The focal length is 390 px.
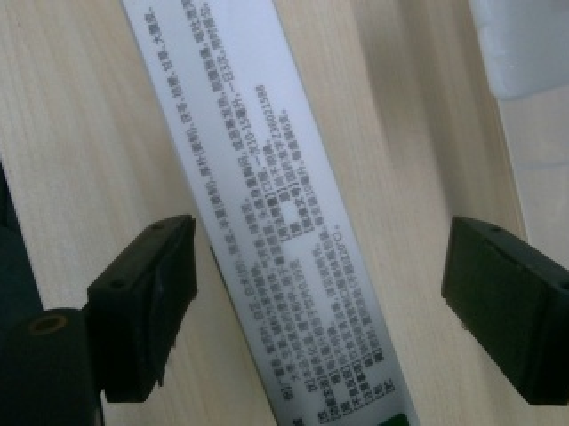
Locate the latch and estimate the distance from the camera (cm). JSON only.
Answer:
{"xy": [566, 41], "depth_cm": 10.5}

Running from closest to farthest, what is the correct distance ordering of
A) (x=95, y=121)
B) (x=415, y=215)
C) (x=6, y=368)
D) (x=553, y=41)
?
(x=6, y=368) < (x=553, y=41) < (x=95, y=121) < (x=415, y=215)

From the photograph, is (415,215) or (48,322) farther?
(415,215)

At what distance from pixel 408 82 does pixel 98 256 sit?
6.15 inches

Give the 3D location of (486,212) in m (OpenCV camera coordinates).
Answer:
(0.097, 0.000, 0.185)

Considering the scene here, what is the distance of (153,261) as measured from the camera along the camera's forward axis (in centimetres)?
7.8

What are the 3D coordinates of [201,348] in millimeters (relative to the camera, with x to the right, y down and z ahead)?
(-37, 60, 171)

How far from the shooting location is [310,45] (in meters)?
0.169

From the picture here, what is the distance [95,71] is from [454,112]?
6.26 inches

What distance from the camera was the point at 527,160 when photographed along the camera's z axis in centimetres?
18.5

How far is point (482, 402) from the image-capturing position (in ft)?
0.628

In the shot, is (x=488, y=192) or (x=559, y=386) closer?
(x=559, y=386)

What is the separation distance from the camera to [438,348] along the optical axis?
186 millimetres

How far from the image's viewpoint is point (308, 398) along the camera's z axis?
0.246ft

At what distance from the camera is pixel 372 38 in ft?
0.566

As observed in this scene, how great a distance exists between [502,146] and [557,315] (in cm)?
13.4

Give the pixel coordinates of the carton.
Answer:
(264, 194)

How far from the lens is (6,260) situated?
23.6 cm
